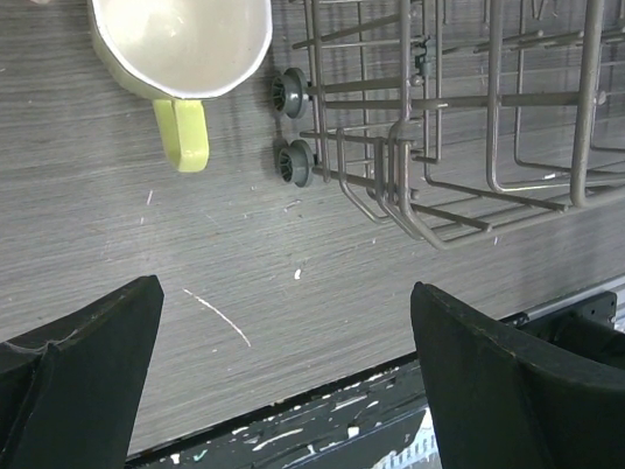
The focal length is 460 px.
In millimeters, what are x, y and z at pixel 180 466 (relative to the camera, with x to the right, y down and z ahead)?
(-111, 195, 377)

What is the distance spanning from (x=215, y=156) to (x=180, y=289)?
104 mm

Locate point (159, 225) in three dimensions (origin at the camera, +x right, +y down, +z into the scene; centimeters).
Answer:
(-11.2, -0.6, 32.8)

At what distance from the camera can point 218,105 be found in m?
0.328

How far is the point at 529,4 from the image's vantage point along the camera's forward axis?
0.444 meters

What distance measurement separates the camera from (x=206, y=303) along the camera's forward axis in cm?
35.8

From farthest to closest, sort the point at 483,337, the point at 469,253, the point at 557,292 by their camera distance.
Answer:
1. the point at 557,292
2. the point at 469,253
3. the point at 483,337

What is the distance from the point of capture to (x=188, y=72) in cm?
26.6

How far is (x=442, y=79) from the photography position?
16.29 inches

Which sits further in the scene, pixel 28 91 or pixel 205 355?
pixel 205 355

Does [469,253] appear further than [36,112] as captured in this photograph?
Yes

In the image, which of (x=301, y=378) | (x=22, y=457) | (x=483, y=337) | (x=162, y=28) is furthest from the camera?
(x=301, y=378)

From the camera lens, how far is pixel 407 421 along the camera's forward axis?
1.601 ft

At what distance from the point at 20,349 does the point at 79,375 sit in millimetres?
13

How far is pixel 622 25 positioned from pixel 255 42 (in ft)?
1.574

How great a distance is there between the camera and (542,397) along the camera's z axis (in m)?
0.074

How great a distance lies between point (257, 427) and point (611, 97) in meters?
0.524

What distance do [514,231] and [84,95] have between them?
43.6 centimetres

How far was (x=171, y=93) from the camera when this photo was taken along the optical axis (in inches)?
8.11

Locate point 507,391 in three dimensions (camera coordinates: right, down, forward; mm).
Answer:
(36, 29, 86)

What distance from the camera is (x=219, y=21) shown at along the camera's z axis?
0.254 metres

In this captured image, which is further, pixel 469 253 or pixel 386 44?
pixel 469 253

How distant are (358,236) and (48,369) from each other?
34.5cm
